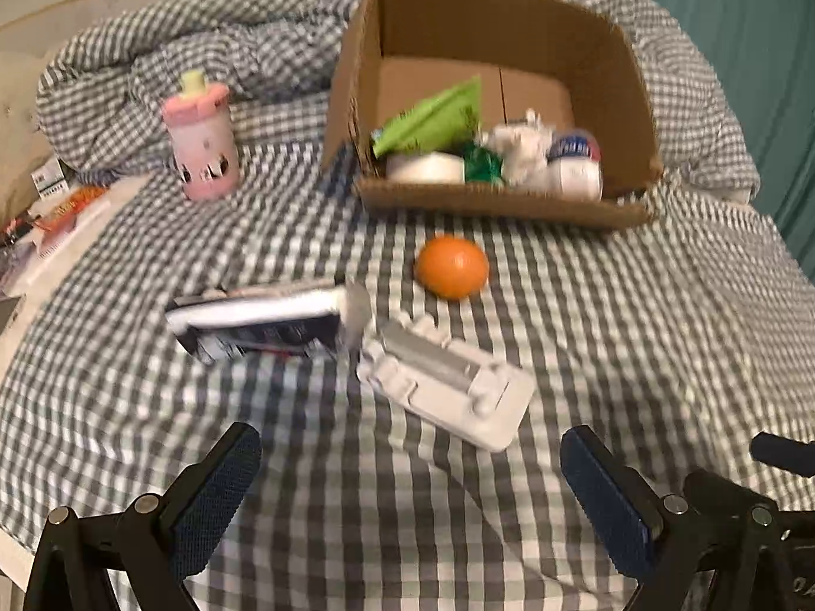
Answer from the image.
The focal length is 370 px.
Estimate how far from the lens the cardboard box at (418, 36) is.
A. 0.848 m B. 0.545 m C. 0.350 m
C

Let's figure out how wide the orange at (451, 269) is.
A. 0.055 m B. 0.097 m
A

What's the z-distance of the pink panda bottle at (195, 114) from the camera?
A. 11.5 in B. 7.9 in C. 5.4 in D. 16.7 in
A

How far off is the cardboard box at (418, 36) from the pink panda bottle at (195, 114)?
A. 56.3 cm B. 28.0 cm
B

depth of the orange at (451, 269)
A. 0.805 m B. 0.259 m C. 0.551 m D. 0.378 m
B

